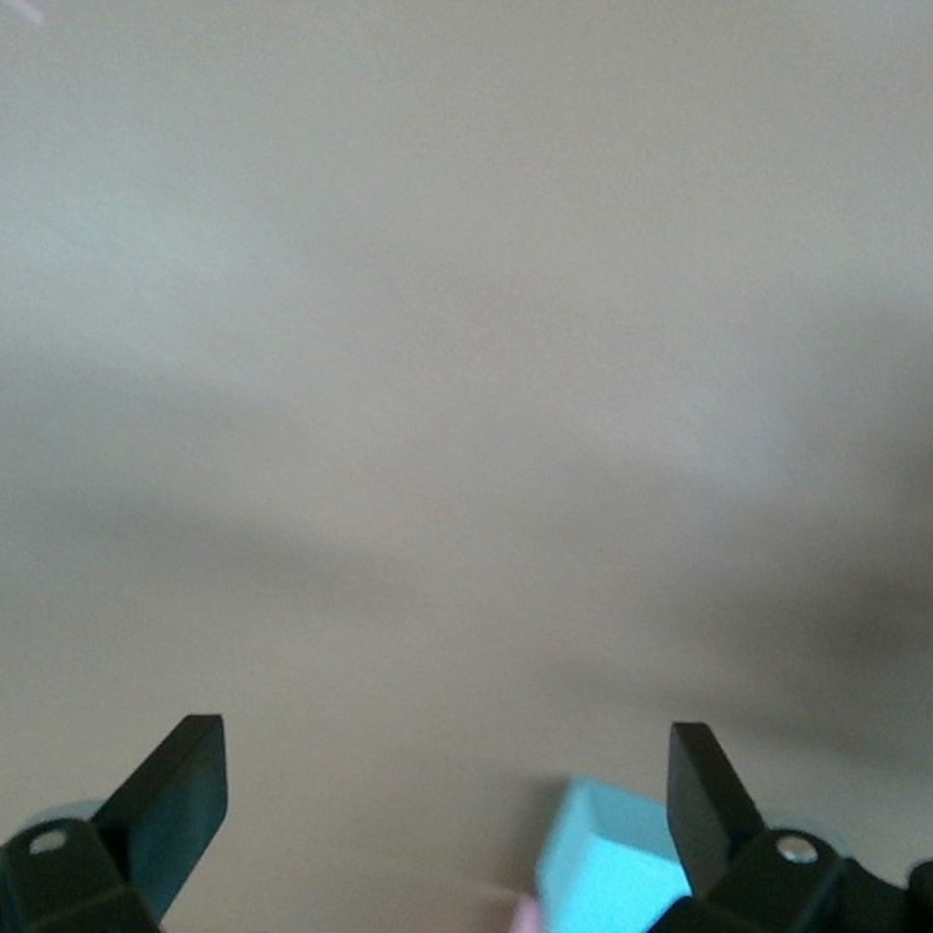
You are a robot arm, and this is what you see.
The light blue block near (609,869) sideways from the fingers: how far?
Right by 0.060 m
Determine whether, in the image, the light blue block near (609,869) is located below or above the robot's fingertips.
Below
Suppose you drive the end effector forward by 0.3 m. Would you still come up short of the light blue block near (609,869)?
Nope
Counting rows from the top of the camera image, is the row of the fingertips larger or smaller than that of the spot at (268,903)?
Smaller
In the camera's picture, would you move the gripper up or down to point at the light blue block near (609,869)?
Down
